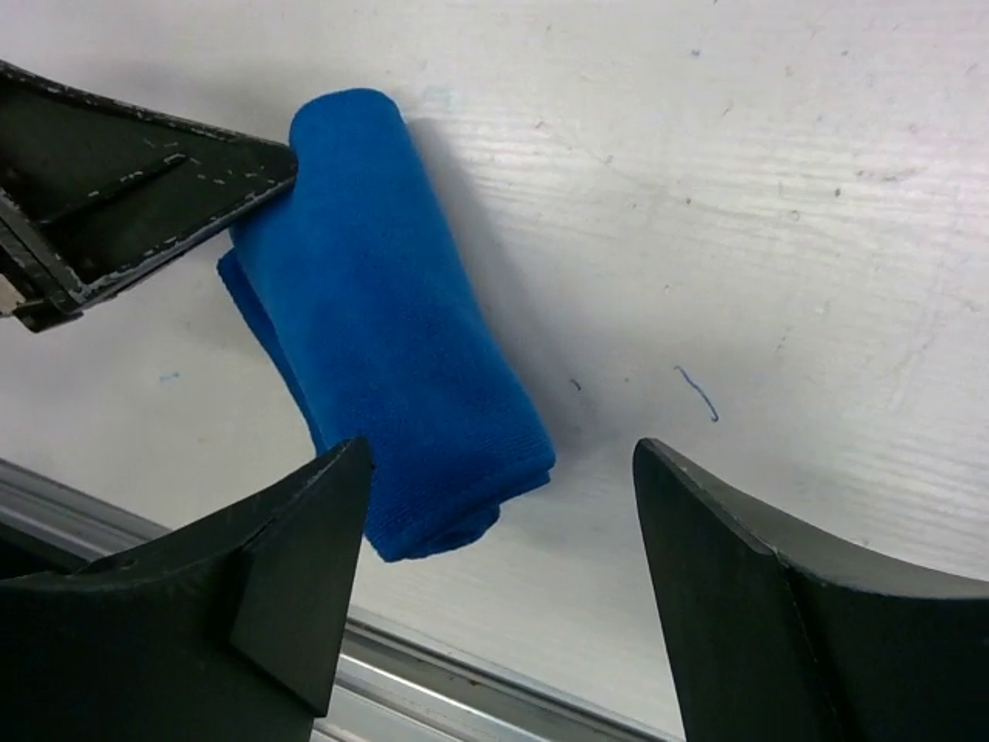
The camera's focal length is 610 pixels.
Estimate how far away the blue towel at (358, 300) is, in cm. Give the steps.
True size ≈ 13.9 cm
Edges: (299, 170), (469, 541)
Apparent size = sqrt((469 - 299)^2 + (541 - 170)^2) = 408 px
Distance from the camera = focal length * true size / apparent size = 610 * 13.9 / 408 = 20.8 cm
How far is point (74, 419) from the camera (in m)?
0.342
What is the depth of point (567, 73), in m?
0.219
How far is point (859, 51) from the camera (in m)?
0.185
